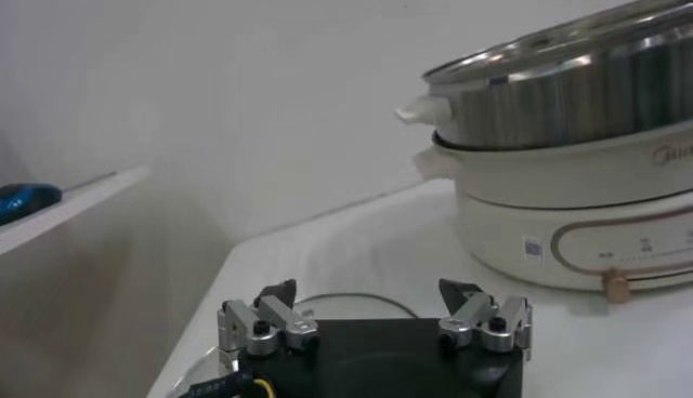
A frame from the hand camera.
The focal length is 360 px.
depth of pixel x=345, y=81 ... 65.2 centimetres
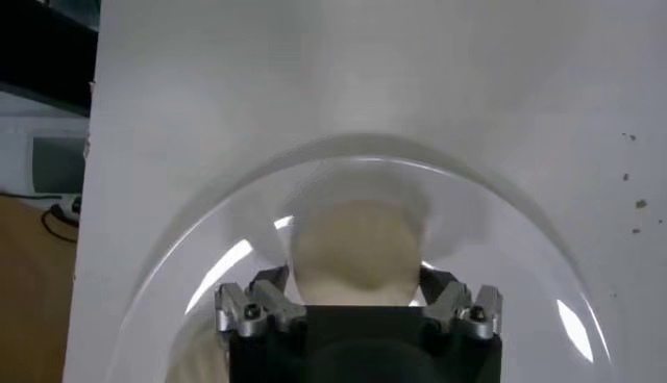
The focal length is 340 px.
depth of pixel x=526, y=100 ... 25.5 centimetres
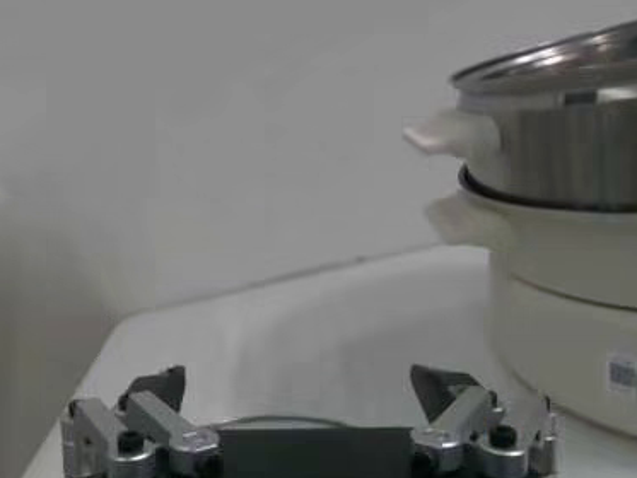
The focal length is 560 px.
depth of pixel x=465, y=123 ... 35.4 centimetres
